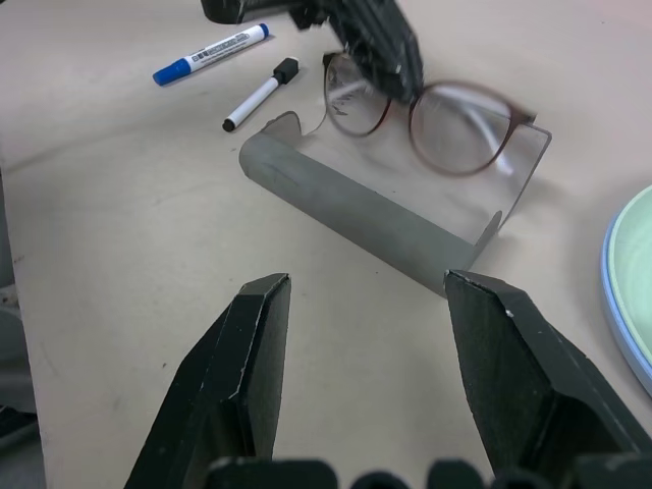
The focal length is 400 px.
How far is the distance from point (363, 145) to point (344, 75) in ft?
0.146

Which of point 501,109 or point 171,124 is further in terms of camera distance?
point 171,124

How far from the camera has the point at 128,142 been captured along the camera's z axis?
27.6cm

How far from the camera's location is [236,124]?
0.916 feet

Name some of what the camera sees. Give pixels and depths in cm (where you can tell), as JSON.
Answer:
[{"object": "blue-capped marker", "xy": [211, 53], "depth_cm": 32.5}, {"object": "glasses", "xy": [438, 121]}]

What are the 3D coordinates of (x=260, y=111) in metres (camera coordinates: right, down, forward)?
(-0.045, -0.098, 0.295)

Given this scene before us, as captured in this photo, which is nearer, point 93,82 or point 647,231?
point 647,231

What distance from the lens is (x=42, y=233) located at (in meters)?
0.230

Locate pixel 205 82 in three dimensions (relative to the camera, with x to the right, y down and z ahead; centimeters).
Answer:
(-9.2, -12.9, 31.7)

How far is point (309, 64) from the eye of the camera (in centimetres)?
32.9

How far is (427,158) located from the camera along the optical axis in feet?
0.809

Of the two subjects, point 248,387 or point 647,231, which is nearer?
point 248,387

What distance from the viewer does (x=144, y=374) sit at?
0.180m

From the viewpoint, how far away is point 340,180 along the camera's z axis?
0.218 m

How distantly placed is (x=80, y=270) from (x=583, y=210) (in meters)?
0.283

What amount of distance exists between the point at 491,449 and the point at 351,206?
148mm

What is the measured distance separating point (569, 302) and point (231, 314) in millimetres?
182

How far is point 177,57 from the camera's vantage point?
1.110ft
